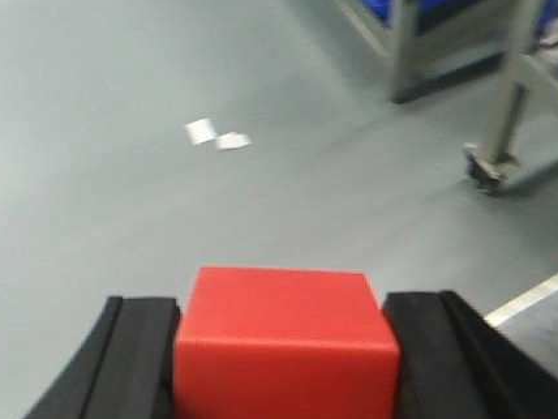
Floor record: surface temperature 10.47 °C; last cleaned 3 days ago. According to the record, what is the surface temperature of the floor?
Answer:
10.47 °C
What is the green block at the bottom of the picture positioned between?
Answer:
The block is red, between black gripper fingers.
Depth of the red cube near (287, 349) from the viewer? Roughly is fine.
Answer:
The red cube near (287, 349) sits about 10 cm away.
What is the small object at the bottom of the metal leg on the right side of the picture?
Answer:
It is a caster wheel.
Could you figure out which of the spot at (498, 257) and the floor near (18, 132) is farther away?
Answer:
The floor near (18, 132) is the more distant one.
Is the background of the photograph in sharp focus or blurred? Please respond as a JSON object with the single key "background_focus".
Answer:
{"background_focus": "blurred"}
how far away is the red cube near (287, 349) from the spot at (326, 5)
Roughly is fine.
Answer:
Estimated: 179 cm.
